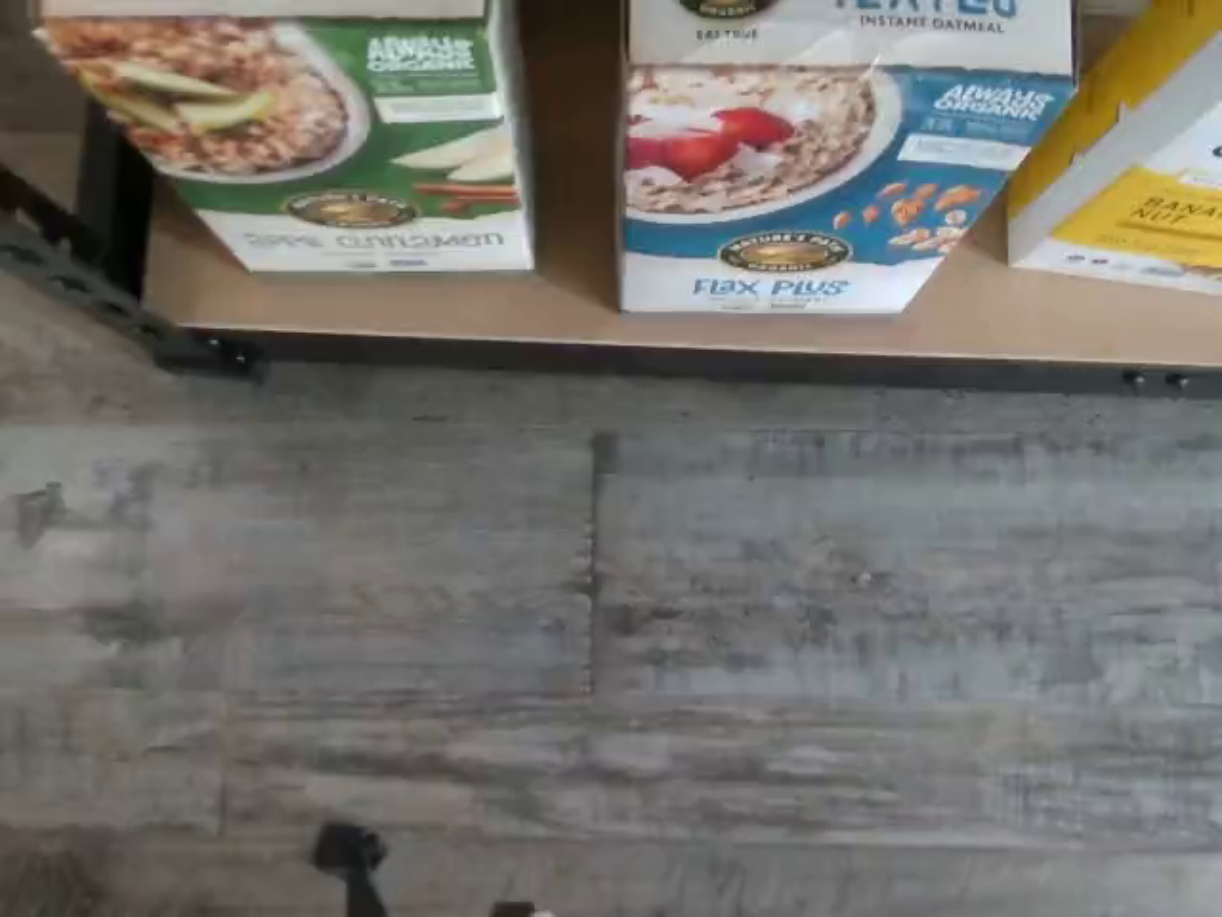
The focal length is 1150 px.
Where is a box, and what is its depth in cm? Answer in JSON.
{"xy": [816, 182], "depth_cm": 37.9}
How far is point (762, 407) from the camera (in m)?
0.590
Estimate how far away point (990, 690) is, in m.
0.573
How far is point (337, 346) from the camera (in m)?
0.544
